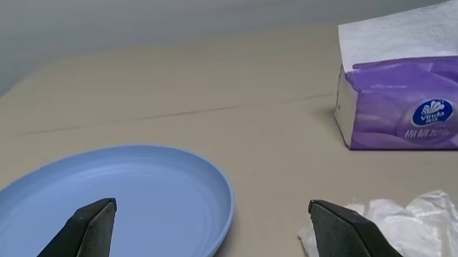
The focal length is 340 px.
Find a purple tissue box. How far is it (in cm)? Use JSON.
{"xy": [395, 104], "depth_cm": 28.4}
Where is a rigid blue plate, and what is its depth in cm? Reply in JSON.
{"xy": [174, 198], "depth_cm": 26.4}
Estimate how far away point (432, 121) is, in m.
0.283
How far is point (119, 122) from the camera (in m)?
0.445
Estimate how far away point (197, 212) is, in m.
0.243
